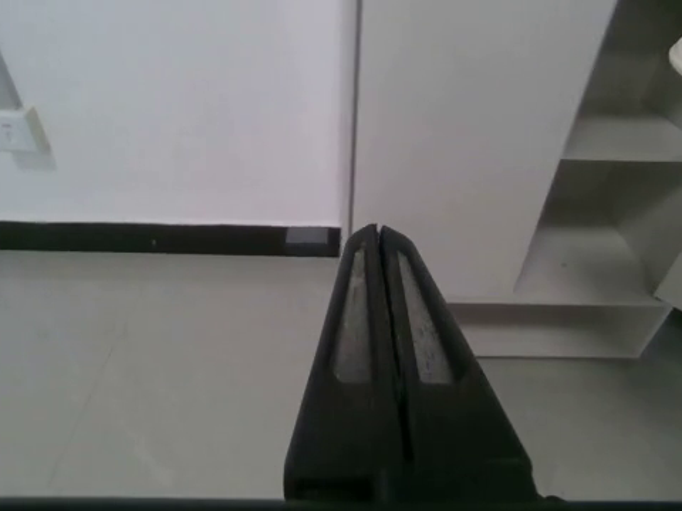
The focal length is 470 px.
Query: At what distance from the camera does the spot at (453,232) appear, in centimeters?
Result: About 55.2 centimeters.
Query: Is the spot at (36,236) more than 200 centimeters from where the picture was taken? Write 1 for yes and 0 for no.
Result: 0
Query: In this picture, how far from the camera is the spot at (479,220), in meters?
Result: About 0.543 meters.
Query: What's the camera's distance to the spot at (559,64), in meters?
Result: About 0.436 meters.
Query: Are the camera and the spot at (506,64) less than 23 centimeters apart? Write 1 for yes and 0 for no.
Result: 0
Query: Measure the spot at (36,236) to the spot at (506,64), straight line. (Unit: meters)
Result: About 0.817 meters.
